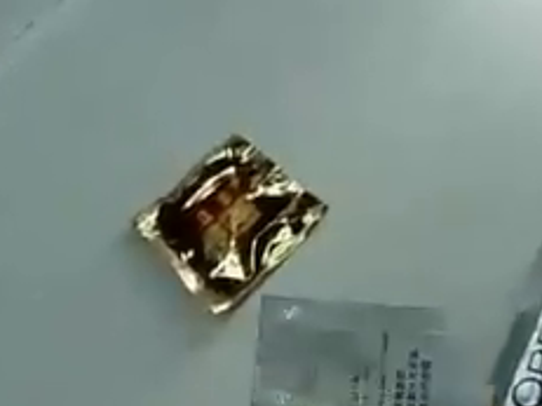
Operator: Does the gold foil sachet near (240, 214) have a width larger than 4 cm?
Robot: yes
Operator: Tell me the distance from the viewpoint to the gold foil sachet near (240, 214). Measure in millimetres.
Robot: 208
